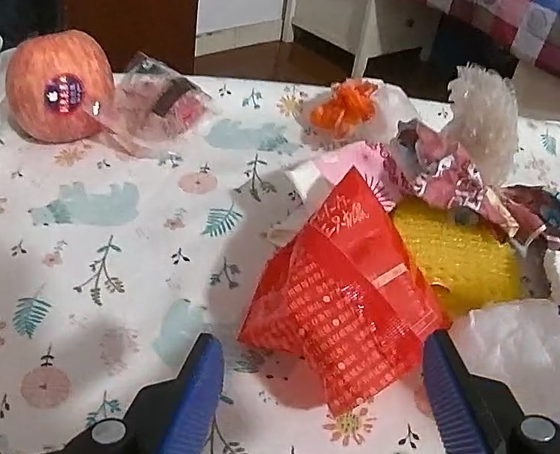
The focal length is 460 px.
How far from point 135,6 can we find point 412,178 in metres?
0.42

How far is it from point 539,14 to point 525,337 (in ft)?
3.55

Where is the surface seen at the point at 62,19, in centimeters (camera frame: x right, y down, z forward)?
(-25.7, -23.7, 45.5)

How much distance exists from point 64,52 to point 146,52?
1.006 feet

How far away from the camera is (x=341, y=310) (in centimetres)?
16.8

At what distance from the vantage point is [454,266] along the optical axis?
217 millimetres

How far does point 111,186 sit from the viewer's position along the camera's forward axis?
0.893ft

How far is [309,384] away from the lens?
7.65 inches

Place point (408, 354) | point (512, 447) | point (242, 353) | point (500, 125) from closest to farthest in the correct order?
point (512, 447)
point (408, 354)
point (242, 353)
point (500, 125)

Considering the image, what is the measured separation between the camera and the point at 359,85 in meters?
0.31

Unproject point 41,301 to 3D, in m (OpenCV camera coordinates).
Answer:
(-0.119, 0.036, 0.207)

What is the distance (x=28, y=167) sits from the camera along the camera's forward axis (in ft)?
0.91

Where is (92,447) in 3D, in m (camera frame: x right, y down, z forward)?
(-0.035, 0.039, 0.072)

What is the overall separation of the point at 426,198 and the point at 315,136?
0.419 ft

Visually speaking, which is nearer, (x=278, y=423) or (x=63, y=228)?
(x=278, y=423)

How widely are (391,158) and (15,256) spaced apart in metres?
0.22

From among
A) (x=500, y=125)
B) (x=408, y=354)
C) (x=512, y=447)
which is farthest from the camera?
(x=500, y=125)

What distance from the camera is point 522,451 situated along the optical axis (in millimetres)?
67

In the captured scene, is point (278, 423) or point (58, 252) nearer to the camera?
point (278, 423)

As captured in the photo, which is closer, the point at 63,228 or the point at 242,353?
the point at 242,353

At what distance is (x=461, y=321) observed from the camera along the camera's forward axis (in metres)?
0.18

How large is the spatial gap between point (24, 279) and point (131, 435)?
174mm

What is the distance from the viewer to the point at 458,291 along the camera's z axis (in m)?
0.21
